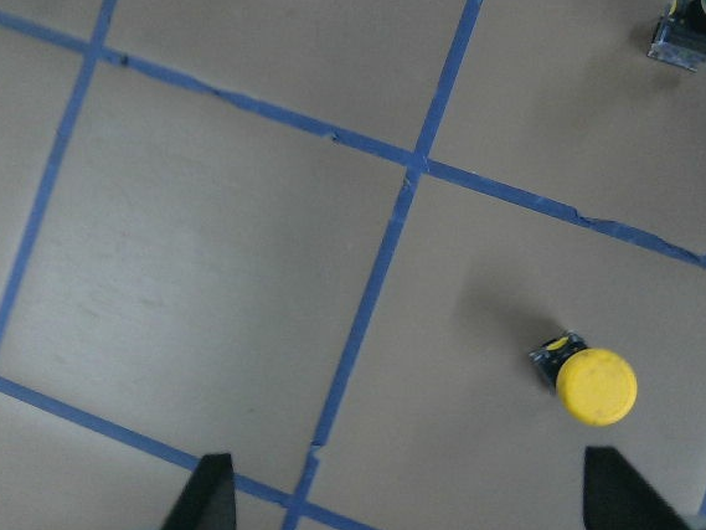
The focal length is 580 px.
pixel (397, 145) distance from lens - 0.378 meters
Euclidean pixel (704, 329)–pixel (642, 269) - 0.052 meters
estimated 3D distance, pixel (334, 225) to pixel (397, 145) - 0.067 meters
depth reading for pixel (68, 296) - 0.406 meters
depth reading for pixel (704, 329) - 0.354 meters
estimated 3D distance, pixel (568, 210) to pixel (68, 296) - 0.342 meters
